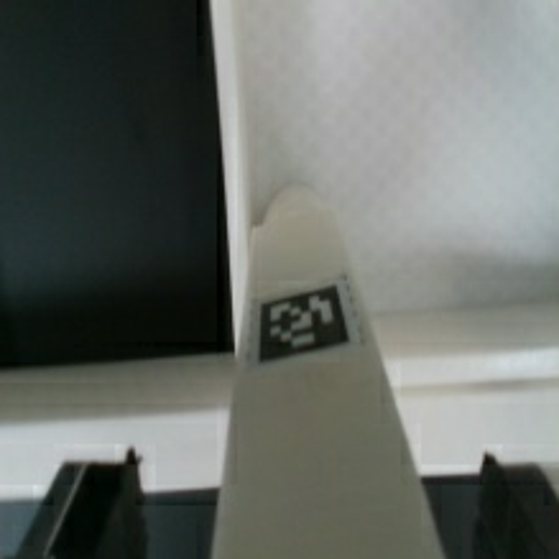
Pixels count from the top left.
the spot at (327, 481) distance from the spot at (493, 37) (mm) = 140
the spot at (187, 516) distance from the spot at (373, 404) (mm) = 153
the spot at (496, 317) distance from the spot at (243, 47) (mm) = 126
